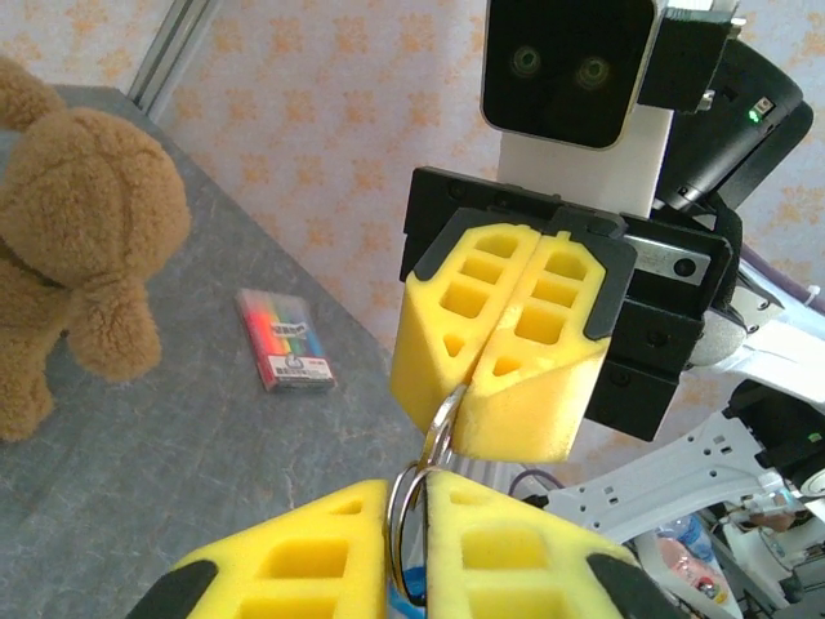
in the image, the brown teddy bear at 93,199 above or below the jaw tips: Above
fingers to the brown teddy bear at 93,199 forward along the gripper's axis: 225 millimetres
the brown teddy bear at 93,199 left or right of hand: Left
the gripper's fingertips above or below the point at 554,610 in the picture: Above
